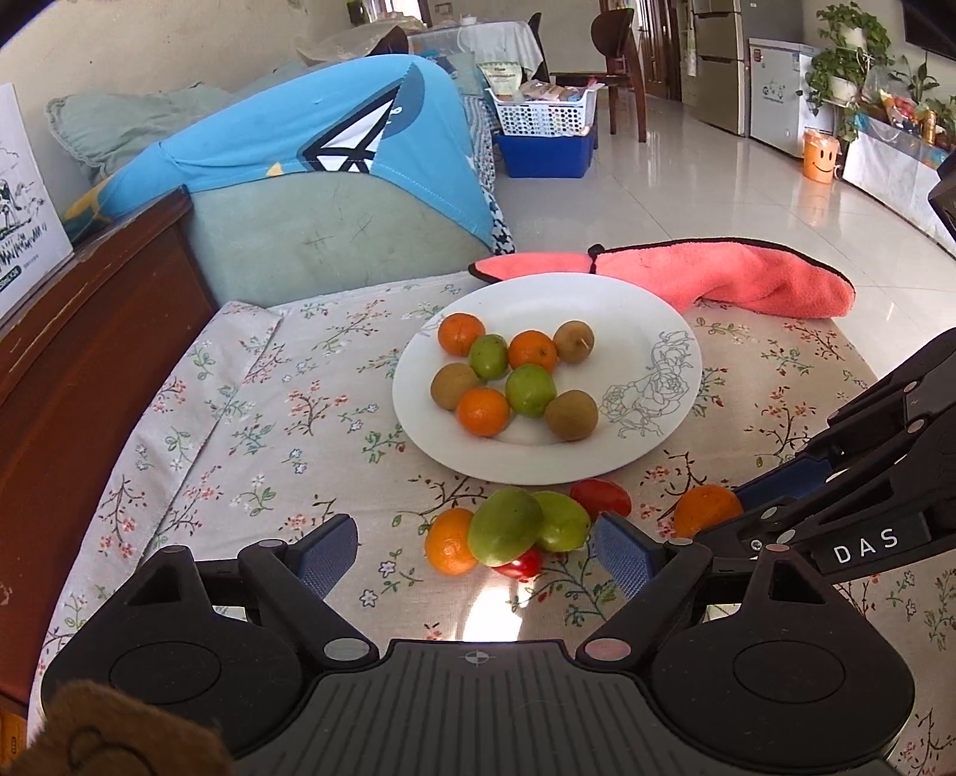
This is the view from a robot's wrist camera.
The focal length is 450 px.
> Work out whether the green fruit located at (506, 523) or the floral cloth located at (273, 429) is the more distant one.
floral cloth
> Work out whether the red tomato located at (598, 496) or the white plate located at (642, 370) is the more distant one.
white plate
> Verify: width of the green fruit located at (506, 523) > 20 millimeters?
yes
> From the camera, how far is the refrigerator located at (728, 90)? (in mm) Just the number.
2062
